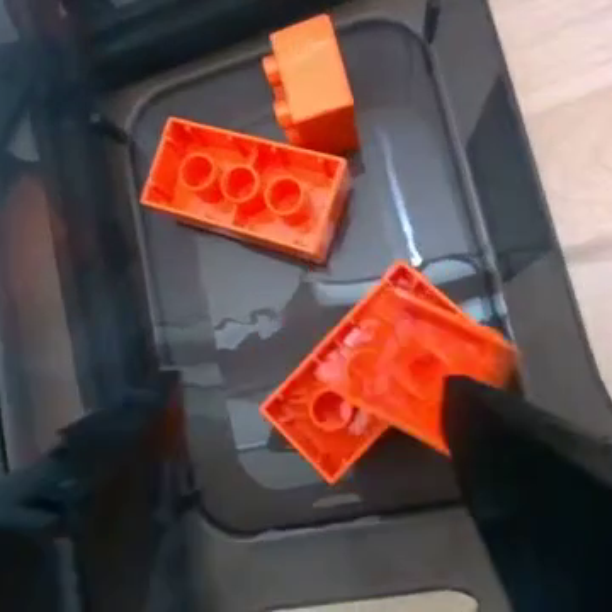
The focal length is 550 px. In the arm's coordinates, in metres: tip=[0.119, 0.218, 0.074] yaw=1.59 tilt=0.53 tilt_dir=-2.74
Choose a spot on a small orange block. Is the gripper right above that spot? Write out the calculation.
Small orange block: pixel (245, 186)
Going straight down, the gripper lands at: (337, 401)
Offset right in the picture ~ -0.031 m
Offset up in the picture ~ 0.073 m
Picture right, in the arm's axes = (cos(yaw), sin(yaw)) = (cos(1.59), sin(1.59)) = (-0.019, 1.000)
Picture up, in the arm's axes = (-sin(yaw), cos(yaw)) = (-1.000, -0.019)
Move = offset right * picture right + offset up * picture up = -0.031 * (-0.019, 1.000) + 0.073 * (-1.000, -0.019) = (-0.072, -0.032) m
Goal = tip + move = (0.119, 0.218) + (-0.072, -0.032) = (0.047, 0.186) m
Length of the move = sqrt((-0.072)**2 + (-0.032)**2) = 0.079 m
Lined up (within 0.02 m)? 0.079 >= 0.02, so no
